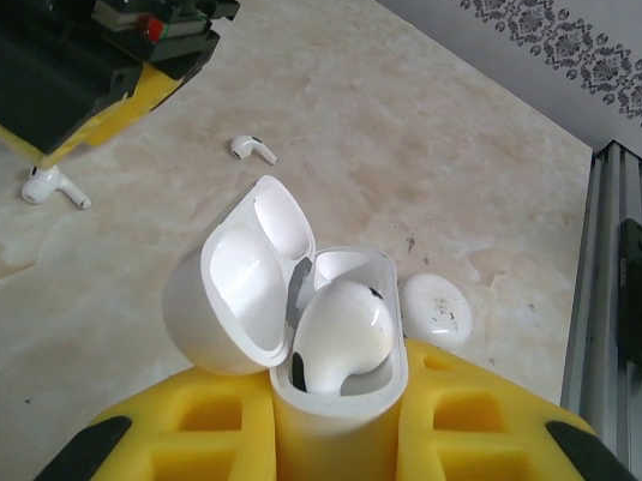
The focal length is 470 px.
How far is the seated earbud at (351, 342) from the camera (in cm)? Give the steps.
Actual size ≈ 1.4 cm
Edge pixels: (298, 325), (388, 355)
Size in pixels = √((388 − 298)² + (355 − 325)²) = 95 px
Distance = focal length × actual size / size in pixels = 470 × 1.4 / 95 = 6.9 cm
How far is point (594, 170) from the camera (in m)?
0.583
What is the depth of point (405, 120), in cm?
45.3
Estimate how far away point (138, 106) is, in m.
0.233
